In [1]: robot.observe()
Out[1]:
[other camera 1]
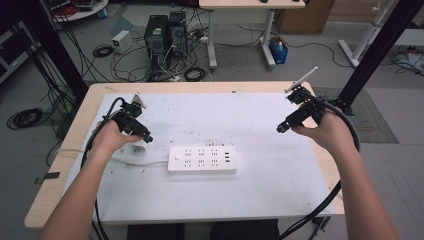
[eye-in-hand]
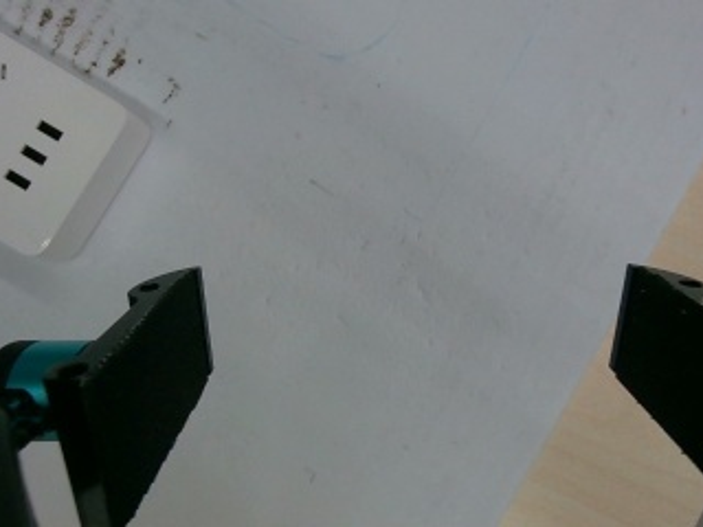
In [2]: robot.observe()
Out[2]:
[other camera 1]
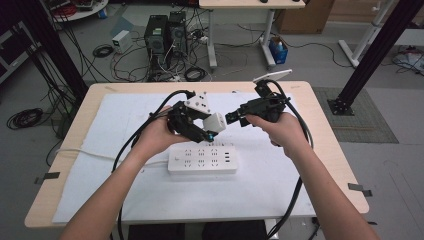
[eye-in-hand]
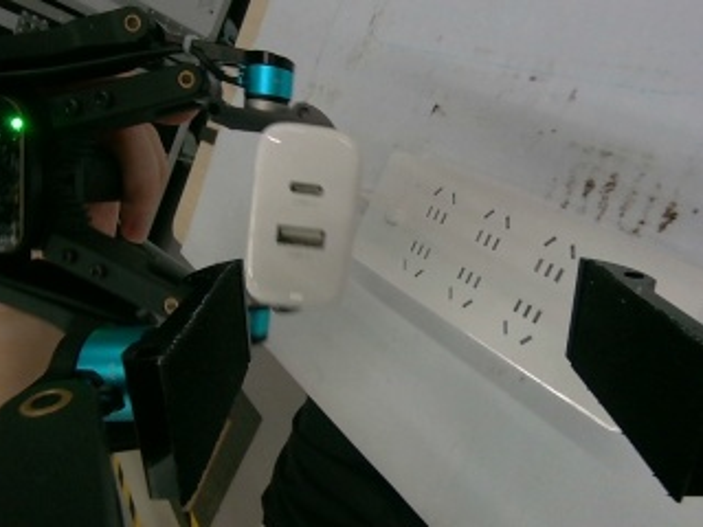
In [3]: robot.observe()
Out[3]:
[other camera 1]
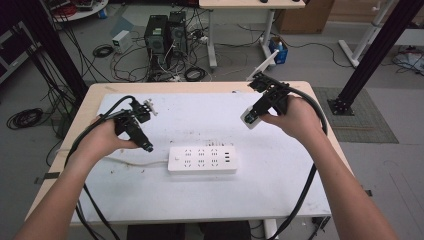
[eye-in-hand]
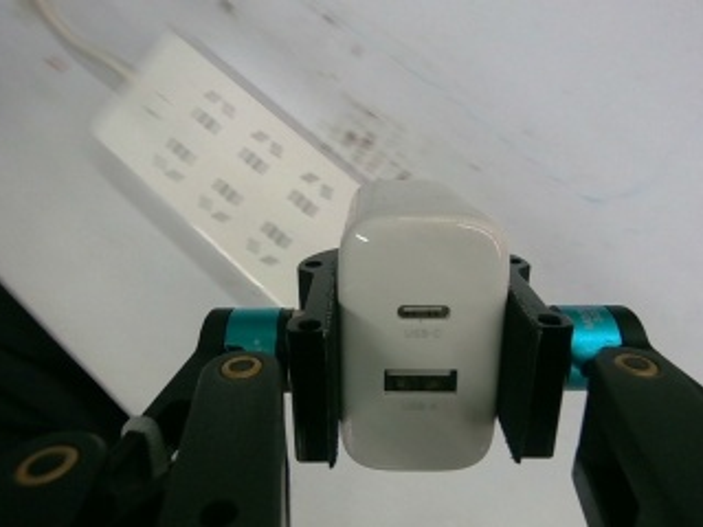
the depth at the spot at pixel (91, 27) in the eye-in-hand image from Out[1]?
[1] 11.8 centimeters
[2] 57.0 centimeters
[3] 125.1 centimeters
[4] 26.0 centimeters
4
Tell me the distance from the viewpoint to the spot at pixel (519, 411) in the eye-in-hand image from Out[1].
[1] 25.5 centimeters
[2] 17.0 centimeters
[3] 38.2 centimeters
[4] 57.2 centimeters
1
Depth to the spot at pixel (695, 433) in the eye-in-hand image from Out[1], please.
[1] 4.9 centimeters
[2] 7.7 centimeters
2
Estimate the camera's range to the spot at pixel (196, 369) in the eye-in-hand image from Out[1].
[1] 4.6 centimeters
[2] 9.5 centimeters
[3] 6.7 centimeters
2
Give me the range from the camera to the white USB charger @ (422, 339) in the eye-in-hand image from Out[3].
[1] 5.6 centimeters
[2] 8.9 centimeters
2
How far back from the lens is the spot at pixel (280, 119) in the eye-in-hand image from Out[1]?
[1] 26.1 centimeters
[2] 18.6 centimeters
1
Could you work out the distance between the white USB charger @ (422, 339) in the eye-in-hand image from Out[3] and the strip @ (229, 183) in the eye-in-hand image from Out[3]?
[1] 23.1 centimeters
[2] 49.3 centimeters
1
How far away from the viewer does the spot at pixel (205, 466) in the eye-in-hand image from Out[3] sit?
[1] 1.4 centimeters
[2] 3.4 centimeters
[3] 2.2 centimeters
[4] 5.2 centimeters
4
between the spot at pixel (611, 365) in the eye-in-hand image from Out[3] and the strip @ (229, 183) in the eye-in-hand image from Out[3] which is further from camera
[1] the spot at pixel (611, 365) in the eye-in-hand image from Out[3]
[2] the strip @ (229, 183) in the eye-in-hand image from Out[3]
2
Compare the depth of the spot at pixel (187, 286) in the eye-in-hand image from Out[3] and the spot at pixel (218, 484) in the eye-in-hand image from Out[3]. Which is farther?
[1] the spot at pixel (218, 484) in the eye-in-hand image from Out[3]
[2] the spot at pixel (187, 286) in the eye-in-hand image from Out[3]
2
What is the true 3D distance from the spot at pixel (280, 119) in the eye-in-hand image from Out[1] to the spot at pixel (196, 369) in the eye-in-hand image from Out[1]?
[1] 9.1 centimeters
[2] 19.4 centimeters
2
